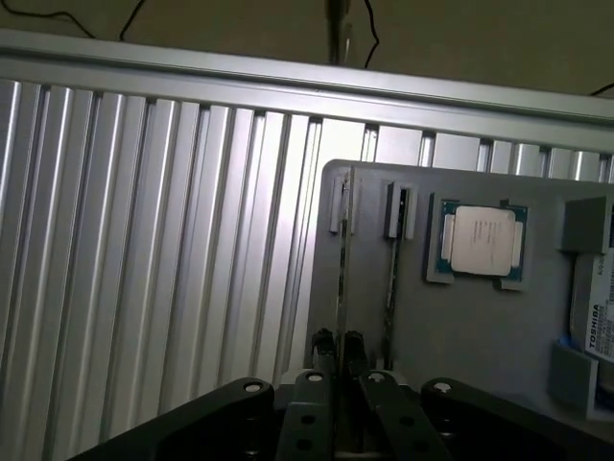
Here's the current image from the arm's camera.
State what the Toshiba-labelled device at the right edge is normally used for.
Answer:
Storing computer data
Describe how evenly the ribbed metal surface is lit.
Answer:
It is lit unevenly, with bright reflections on some ribs and darker shading on others.
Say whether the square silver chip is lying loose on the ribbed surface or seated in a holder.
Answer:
It is seated in a holder on the grey plastic fixture.
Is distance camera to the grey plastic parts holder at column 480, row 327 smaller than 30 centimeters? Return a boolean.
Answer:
true
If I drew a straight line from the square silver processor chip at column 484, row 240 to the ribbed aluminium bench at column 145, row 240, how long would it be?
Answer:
23.1 centimeters
